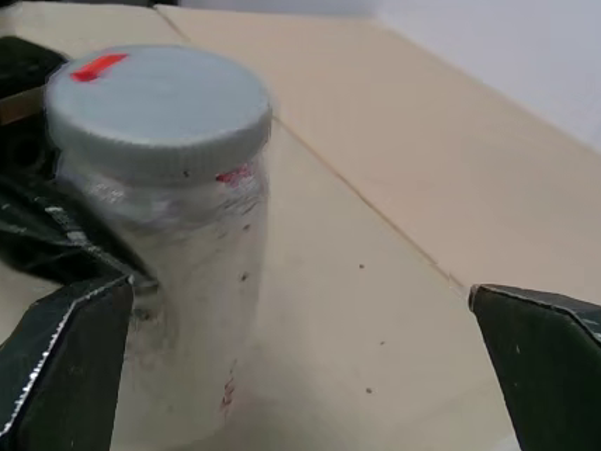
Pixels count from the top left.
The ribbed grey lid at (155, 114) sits 118 mm from the camera.
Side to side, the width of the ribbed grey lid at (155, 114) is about 51 mm.
